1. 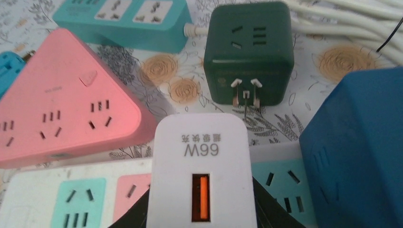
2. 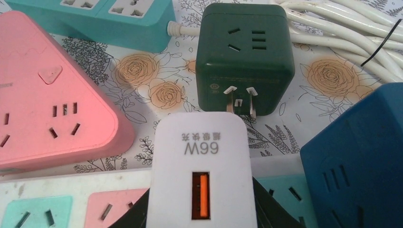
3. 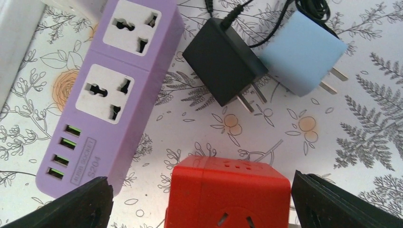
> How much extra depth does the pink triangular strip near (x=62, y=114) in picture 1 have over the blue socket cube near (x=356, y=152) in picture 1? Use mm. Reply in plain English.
Depth-wise, the pink triangular strip near (x=62, y=114) in picture 1 exceeds the blue socket cube near (x=356, y=152) in picture 1 by 94 mm.
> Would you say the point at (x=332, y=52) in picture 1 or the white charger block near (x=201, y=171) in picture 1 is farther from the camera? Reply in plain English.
Ranking the point at (x=332, y=52) in picture 1 and the white charger block near (x=201, y=171) in picture 1 by depth, the farther comes out as the point at (x=332, y=52) in picture 1.
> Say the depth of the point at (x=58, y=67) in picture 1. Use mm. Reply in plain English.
The image puts the point at (x=58, y=67) in picture 1 at a depth of 174 mm.
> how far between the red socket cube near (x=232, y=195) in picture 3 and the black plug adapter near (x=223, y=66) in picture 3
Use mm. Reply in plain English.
The actual distance between the red socket cube near (x=232, y=195) in picture 3 and the black plug adapter near (x=223, y=66) in picture 3 is close to 77 mm.
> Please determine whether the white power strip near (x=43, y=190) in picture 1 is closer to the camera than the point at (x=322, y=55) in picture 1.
Yes
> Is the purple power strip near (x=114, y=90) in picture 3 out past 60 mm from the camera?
Yes
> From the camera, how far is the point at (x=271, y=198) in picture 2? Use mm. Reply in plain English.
Measured from the camera, the point at (x=271, y=198) in picture 2 is 69 mm away.
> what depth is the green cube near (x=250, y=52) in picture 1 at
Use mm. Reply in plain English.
The distance between the lens and the green cube near (x=250, y=52) in picture 1 is 124 mm.
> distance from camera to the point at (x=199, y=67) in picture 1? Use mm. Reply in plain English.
The depth of the point at (x=199, y=67) in picture 1 is 200 mm.
